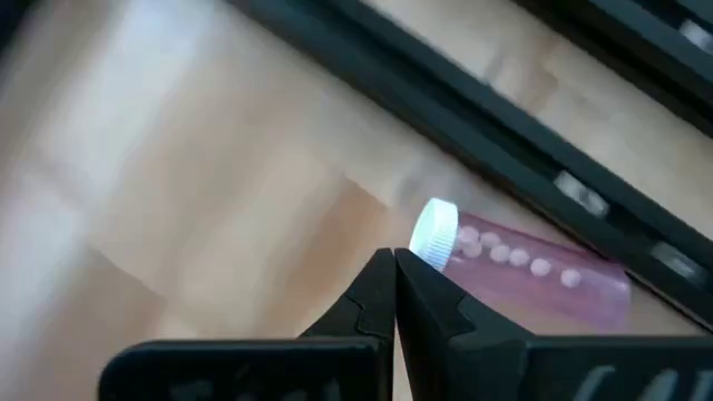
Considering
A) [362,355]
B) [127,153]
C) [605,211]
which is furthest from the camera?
[127,153]

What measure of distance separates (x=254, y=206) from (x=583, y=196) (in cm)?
10.7

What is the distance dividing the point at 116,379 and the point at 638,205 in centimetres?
12.9

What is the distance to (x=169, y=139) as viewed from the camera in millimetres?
129

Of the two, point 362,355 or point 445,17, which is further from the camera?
point 445,17

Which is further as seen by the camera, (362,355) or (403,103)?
(403,103)

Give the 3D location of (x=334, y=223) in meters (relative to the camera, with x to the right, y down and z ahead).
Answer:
(-0.010, 0.008, 0.129)

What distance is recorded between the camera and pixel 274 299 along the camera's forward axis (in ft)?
0.428

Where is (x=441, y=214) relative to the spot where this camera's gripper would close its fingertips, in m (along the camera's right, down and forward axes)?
(0.015, -0.014, 0.007)

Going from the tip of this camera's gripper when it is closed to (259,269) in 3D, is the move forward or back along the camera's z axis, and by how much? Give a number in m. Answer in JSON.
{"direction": "forward", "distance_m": 0.021}

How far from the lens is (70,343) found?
0.438ft

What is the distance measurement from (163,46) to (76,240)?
0.255ft

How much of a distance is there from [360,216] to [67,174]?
0.108 metres

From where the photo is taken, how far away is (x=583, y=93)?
123mm

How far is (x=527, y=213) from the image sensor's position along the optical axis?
126 millimetres

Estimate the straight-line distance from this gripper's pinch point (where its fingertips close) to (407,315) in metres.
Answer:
0.025

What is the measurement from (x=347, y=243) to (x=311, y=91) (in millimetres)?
55

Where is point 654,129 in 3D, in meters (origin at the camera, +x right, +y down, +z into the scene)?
(0.100, -0.024, 0.122)

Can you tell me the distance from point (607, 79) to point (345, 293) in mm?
116

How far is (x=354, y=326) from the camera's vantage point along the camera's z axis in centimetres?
6.1

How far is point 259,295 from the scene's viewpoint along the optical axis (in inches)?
5.14

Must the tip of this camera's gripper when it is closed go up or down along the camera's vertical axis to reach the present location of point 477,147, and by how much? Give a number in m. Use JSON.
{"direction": "up", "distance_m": 0.034}

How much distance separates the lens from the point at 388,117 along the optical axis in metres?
0.126

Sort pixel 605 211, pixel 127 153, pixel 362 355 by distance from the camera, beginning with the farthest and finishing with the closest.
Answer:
pixel 127 153 → pixel 605 211 → pixel 362 355

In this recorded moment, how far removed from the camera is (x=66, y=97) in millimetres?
129

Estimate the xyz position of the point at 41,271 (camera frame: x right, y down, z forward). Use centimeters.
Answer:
(-11.9, 2.6, 13.2)
